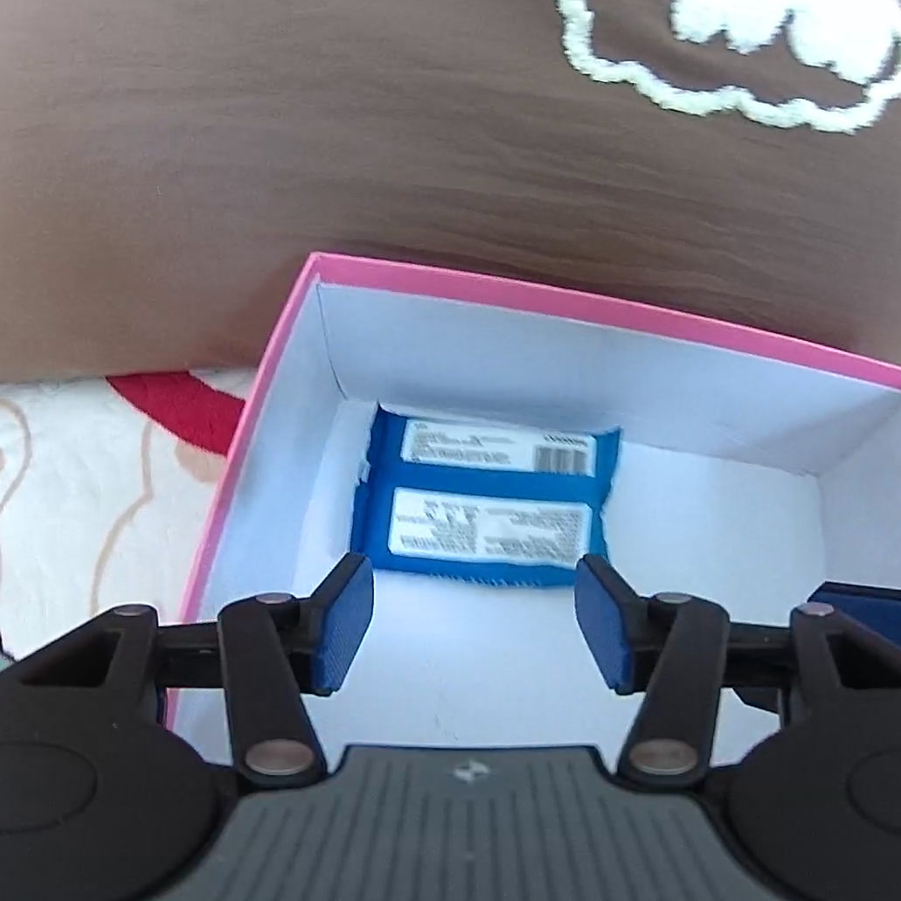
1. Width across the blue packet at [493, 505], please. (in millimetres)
approx. 73mm
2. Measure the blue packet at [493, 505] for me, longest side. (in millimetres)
approx. 114mm
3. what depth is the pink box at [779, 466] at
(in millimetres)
approx. 336mm
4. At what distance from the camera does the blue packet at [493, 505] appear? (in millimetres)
approx. 297mm
